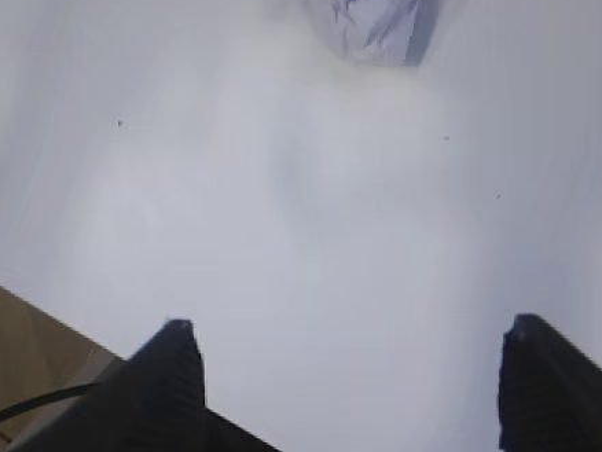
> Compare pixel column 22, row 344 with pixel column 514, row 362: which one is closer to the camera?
Pixel column 514, row 362
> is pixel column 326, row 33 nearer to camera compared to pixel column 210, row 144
Yes
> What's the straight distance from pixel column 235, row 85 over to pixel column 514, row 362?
0.235 metres
